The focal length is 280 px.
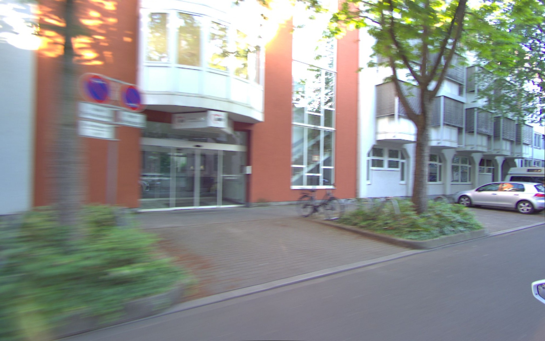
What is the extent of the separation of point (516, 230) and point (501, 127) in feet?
61.9

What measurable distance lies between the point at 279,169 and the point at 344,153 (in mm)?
4237

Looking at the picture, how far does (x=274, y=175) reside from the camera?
12168 millimetres

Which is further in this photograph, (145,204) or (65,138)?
(145,204)

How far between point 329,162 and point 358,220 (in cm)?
693

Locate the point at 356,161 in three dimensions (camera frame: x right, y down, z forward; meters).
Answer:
(4.41, -0.57, 14.97)

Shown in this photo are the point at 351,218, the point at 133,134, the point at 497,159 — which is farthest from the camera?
the point at 497,159

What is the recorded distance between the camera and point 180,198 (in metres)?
12.9

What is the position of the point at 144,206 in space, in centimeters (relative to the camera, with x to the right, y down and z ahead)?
(-457, 116, 985)

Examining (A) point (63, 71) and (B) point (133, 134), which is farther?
(B) point (133, 134)

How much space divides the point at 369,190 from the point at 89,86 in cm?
1395

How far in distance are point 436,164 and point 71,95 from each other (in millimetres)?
22550

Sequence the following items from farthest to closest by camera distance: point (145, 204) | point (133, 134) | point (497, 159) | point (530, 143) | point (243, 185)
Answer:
point (530, 143)
point (497, 159)
point (243, 185)
point (145, 204)
point (133, 134)

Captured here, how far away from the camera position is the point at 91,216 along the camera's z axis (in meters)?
4.63

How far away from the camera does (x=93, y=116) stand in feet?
18.7

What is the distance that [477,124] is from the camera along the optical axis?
20.4 metres

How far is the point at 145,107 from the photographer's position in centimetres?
927

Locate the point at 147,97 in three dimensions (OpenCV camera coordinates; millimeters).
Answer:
(-3899, -2208, 8571)

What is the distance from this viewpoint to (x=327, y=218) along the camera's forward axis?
879cm

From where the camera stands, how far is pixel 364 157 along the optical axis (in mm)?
15160

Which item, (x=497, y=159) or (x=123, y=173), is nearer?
(x=123, y=173)

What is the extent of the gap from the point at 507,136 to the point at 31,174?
3120 cm

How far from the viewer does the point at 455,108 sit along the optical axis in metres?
18.4
